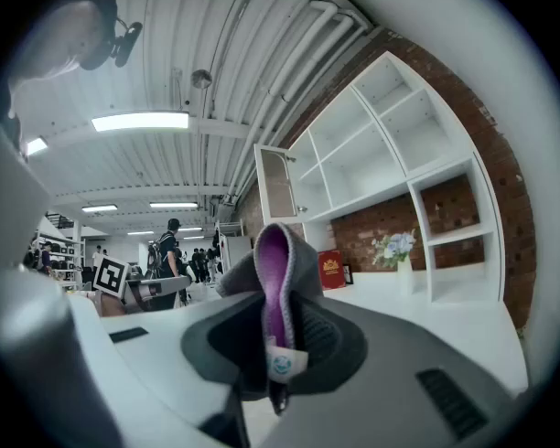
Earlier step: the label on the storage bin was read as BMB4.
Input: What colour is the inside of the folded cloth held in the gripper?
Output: Purple
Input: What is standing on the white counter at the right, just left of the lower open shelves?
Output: It is a white vase with flowers in it.
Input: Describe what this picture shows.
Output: A gripper holds a folded grey and purple cloth over a white counter with white shelving and a flower vase on the right, while people stand in the background of a large room with a white ceiling.
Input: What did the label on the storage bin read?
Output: The label on the storage bin read BMB4.
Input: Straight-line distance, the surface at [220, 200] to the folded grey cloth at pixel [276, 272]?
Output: Around 3.91 m
